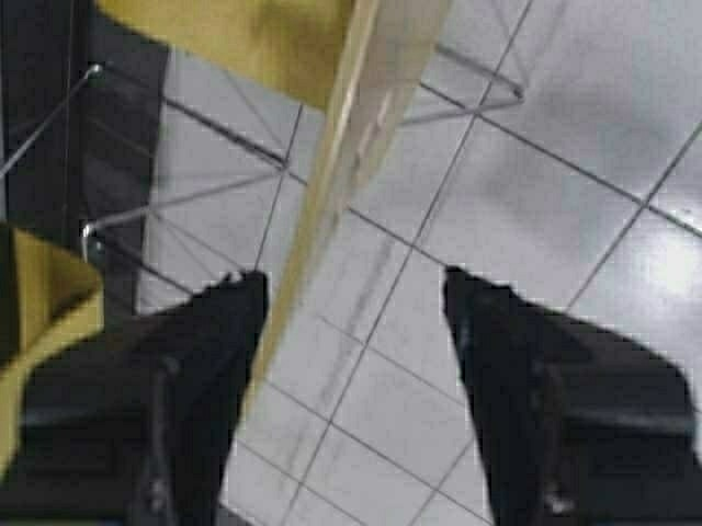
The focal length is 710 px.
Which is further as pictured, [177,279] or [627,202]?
[177,279]

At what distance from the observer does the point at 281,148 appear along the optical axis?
127.1cm

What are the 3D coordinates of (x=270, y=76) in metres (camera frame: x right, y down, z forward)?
(-0.111, -0.173, 0.718)

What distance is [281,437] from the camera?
171.6 centimetres

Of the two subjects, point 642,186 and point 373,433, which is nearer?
point 642,186

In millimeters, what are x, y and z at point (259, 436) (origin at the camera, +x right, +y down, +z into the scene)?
(-298, 478, 1751)

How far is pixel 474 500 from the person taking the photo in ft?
5.058

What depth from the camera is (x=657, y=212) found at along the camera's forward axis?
3.413 feet

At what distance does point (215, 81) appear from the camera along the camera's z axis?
1256 mm

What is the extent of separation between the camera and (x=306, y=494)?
179.8 cm

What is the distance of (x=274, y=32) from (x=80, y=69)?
79.6 cm

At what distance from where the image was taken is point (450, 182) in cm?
116.3

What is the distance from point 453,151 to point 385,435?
71.7cm

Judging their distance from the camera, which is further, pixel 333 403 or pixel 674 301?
pixel 333 403

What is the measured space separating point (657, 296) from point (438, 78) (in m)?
0.486

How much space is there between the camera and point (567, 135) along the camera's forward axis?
1.042m

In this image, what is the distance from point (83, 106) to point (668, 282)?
44.99 inches

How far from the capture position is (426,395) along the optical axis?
1435mm

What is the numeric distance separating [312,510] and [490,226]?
3.394 ft

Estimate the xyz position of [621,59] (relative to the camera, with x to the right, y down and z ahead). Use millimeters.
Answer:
(330, -254, 958)

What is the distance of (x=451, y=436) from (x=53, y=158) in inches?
39.83
